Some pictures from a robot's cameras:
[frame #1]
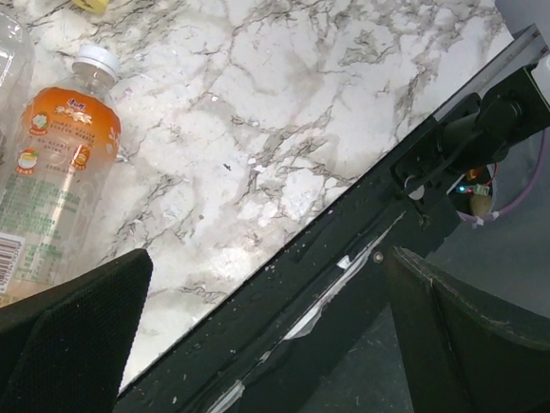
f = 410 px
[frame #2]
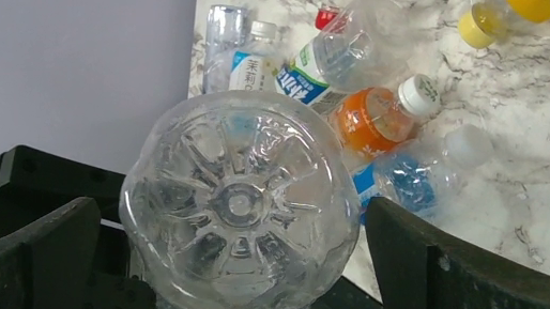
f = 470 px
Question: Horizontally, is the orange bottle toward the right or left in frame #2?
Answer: right

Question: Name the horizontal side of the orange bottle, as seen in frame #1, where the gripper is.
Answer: right

